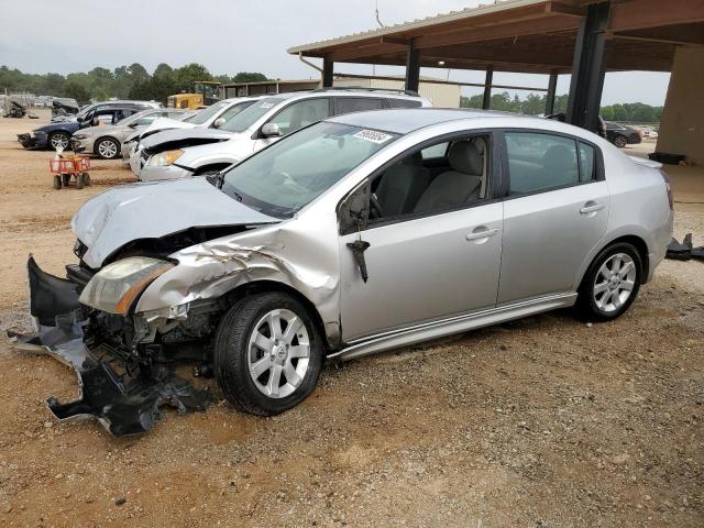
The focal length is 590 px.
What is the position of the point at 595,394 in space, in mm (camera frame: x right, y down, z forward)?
(1539, 823, 3725)

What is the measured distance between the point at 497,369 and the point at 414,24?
12547 millimetres

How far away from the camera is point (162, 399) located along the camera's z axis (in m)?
3.21

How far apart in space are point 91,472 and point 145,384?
548mm

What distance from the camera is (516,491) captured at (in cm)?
279

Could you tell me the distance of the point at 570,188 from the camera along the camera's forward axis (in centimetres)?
434

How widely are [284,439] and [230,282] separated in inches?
34.6

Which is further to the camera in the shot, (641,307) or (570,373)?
(641,307)

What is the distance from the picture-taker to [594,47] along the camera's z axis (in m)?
10.9

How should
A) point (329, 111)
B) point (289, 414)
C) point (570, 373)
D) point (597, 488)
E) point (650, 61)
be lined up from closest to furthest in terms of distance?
point (597, 488) → point (289, 414) → point (570, 373) → point (329, 111) → point (650, 61)

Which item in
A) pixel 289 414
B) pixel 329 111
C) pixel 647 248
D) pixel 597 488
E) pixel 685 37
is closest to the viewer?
pixel 597 488

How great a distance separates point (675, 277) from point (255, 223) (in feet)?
16.1

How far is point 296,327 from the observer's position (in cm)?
333

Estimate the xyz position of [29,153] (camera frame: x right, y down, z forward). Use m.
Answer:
(-10.11, -3.46, 18.47)

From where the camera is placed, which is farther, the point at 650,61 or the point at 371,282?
the point at 650,61

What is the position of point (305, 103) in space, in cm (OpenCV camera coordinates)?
(-68, -231, 852)

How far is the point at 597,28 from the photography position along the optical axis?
35.4 feet

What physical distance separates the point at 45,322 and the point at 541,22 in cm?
1188

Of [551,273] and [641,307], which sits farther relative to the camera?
[641,307]

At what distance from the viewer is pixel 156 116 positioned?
17.2 m

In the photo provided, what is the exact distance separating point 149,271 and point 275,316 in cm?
71

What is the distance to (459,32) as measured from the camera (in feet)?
48.9

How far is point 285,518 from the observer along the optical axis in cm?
255
